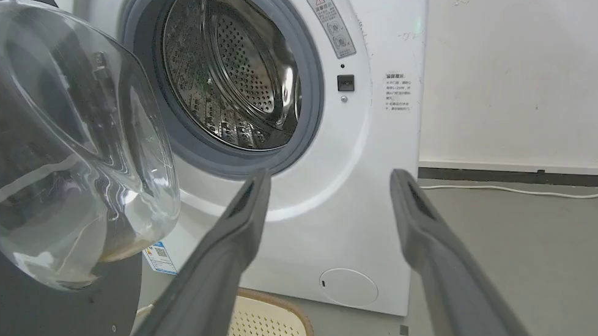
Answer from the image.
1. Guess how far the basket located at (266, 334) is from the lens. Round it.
0.53 meters from the camera.
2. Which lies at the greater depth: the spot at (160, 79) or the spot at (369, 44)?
The spot at (160, 79) is further.
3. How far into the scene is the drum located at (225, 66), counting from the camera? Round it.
About 0.73 meters from the camera.
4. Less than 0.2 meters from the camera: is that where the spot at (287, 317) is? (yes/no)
no
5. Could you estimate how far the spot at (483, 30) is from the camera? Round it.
Close to 0.72 meters.
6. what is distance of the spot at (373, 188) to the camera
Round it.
Maybe 0.44 meters.
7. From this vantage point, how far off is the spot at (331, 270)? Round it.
I'd estimate 0.55 meters.
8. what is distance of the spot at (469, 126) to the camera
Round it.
Looks like 0.83 meters.
